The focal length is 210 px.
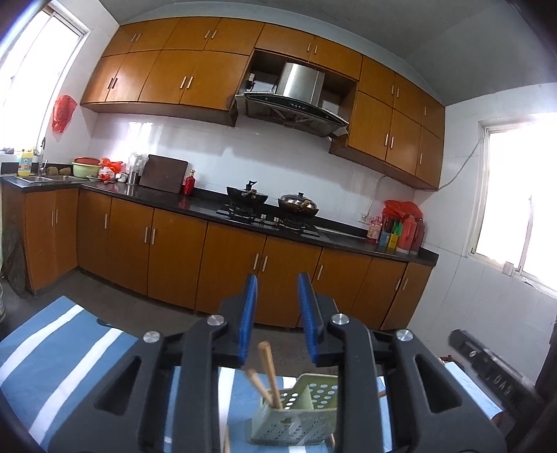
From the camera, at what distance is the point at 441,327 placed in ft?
4.115

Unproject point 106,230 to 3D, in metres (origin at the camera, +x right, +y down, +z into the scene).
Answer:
(-1.233, 0.025, 1.172)

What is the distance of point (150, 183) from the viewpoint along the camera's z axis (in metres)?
1.604

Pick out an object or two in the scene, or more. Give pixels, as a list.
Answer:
- pale green perforated utensil holder [296, 415]
- blue striped tablecloth [63, 369]

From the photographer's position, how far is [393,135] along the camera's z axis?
1.504 metres

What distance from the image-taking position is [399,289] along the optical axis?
1528 millimetres

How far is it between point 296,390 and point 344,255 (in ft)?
4.102

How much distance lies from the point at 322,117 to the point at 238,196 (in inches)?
32.27

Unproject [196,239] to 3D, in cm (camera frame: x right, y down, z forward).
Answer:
(-50.9, 7.6, 126.9)

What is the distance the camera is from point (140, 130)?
62.30 inches

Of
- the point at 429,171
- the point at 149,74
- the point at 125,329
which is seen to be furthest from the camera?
the point at 429,171

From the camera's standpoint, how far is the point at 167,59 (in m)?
1.163

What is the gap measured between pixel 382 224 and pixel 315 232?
2.645 feet

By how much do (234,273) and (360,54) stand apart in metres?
2.100

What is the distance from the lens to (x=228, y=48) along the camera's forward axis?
121.9 cm

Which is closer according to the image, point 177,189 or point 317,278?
point 317,278

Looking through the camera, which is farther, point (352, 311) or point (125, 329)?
point (352, 311)

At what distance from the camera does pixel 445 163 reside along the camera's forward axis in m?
1.564
